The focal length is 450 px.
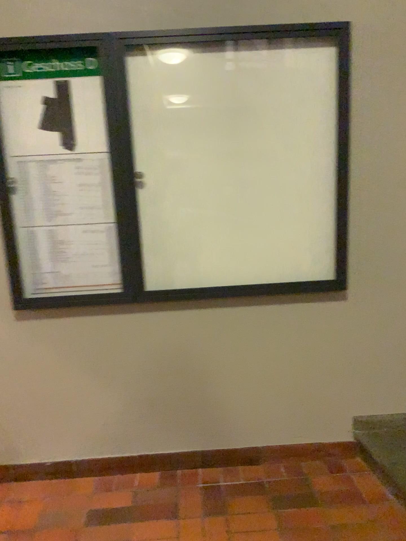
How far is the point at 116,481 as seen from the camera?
216cm

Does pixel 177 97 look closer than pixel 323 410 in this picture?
Yes

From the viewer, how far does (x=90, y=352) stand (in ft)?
6.94

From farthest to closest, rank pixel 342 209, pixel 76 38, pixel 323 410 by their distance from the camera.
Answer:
pixel 323 410 → pixel 342 209 → pixel 76 38

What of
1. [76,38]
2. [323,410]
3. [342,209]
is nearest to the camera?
[76,38]

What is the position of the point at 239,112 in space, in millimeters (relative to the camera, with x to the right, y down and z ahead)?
(158, -657, 1937)

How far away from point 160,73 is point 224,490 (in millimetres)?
1863

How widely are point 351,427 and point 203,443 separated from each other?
0.73m

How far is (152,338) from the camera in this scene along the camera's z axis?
2113 mm

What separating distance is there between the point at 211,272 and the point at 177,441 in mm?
870

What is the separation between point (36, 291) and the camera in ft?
6.72

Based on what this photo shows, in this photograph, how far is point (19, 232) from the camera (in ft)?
6.55

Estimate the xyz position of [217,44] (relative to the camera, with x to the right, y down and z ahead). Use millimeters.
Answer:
(65, -912, 1864)

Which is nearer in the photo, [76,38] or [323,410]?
[76,38]

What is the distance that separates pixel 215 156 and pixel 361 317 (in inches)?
40.1

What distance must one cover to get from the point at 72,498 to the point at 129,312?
89 centimetres

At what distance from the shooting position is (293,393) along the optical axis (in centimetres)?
220

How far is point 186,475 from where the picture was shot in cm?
216

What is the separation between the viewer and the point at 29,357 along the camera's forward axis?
83.0 inches

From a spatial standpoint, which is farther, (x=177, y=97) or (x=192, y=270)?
(x=192, y=270)

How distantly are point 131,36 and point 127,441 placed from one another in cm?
185

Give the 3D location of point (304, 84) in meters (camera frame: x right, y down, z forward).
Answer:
(0.44, -0.77, 1.92)

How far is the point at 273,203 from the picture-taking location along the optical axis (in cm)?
202
